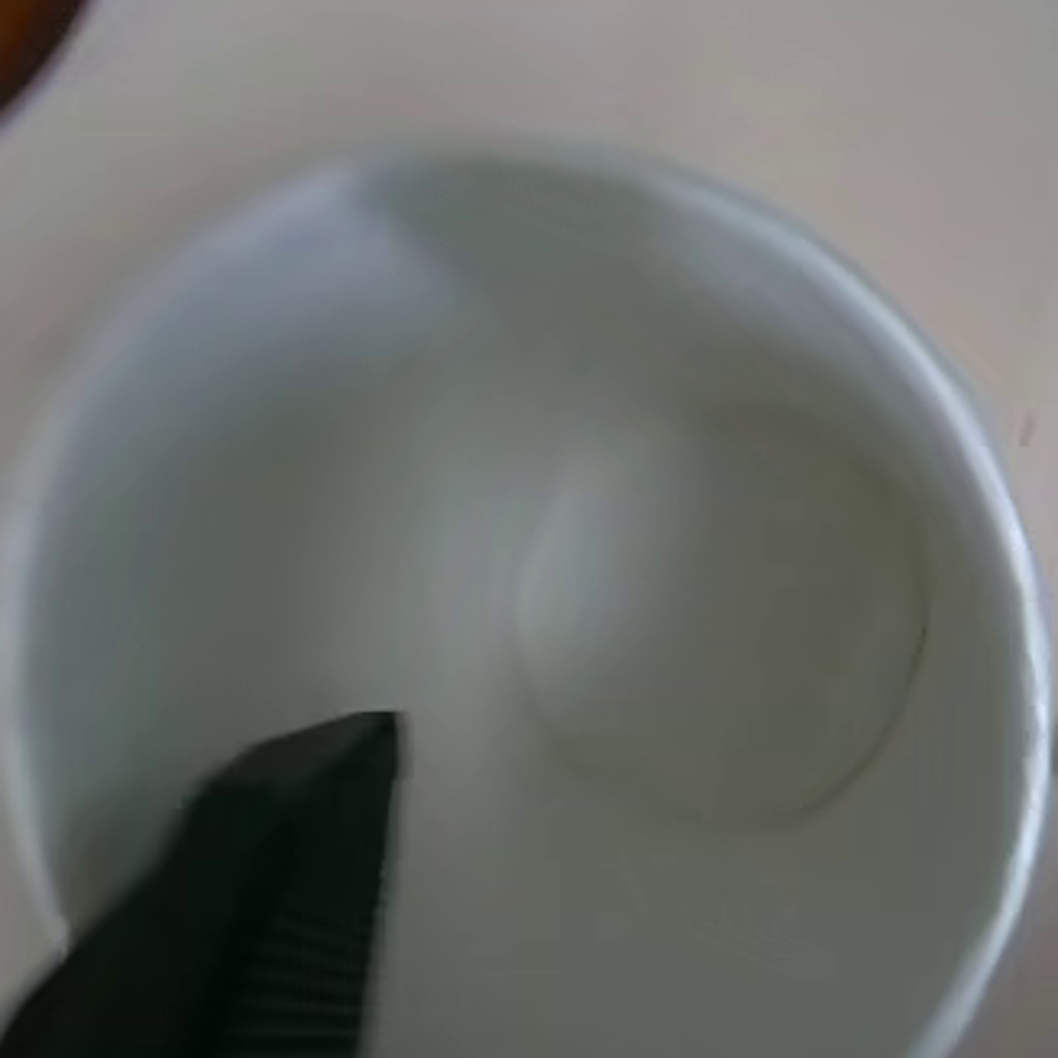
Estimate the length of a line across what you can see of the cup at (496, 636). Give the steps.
True span ≈ 7.3 cm
Edges: (130, 302), (947, 1048)
Apparent span = sqrt((947 - 130)^2 + (1048 - 302)^2) = 1106 px
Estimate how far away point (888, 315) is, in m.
0.078
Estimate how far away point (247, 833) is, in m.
0.079
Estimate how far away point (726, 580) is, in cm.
15.7
